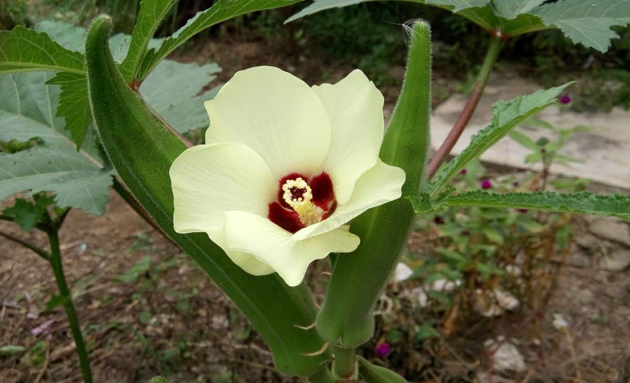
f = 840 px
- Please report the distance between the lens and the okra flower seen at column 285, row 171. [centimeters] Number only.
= 27.3
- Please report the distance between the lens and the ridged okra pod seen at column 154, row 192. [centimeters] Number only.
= 27.9
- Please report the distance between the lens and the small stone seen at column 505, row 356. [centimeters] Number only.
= 62.0
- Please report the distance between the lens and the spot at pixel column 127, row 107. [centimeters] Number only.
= 26.8
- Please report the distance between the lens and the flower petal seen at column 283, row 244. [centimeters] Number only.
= 24.2
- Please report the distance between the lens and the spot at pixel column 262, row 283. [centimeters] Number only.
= 29.6
